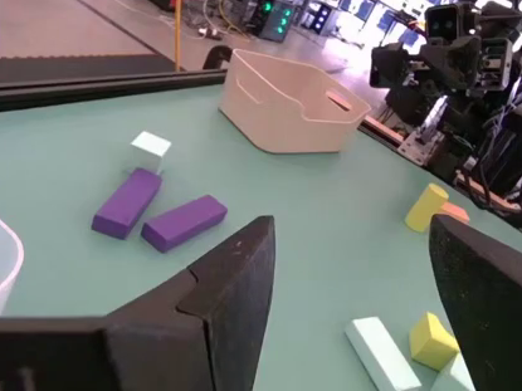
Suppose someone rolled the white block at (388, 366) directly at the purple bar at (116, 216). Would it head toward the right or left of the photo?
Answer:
Left
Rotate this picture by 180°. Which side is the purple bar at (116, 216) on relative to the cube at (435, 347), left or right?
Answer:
Right
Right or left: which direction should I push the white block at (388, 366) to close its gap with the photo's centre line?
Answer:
Left
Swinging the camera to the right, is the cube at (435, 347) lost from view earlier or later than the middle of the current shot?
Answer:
Later
